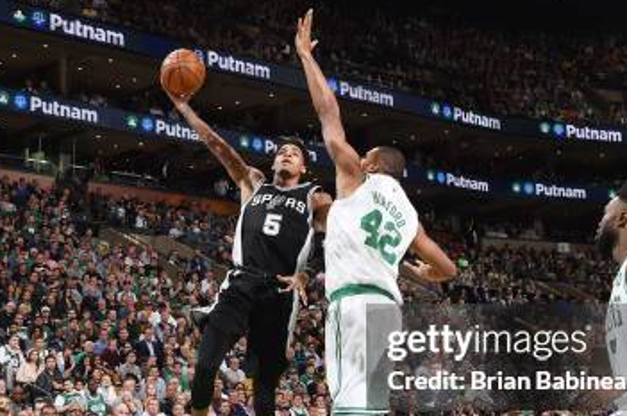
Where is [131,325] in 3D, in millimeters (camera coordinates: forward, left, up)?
(20076, 3225, -2087)

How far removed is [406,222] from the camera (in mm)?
5981

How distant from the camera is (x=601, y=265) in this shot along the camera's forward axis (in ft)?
134

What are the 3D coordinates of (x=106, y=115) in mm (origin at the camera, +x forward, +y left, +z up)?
(30624, 5577, 2501)

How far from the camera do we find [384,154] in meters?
6.13

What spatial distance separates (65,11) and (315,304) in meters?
10.5

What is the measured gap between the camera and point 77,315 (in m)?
20.0

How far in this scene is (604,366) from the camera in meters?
27.0

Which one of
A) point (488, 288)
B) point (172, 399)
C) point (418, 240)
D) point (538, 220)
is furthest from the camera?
point (538, 220)

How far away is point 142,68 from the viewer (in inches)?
1296

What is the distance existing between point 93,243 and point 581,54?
28.0 m

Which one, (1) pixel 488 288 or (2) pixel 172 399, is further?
(1) pixel 488 288

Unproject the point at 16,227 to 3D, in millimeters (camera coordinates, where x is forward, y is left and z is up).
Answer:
(23829, 6243, -412)

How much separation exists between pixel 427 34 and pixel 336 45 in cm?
593

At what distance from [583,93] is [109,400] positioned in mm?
32995

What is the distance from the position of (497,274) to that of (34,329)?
69.1 feet

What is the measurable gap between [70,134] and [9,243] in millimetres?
10199

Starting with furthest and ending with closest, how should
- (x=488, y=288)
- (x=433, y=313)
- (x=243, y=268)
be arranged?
(x=488, y=288) → (x=433, y=313) → (x=243, y=268)

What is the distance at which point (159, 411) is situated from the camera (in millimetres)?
14947

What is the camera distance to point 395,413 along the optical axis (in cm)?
1885

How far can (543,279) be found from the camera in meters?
38.6

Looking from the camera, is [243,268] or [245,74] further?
[245,74]

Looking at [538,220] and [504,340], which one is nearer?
[504,340]
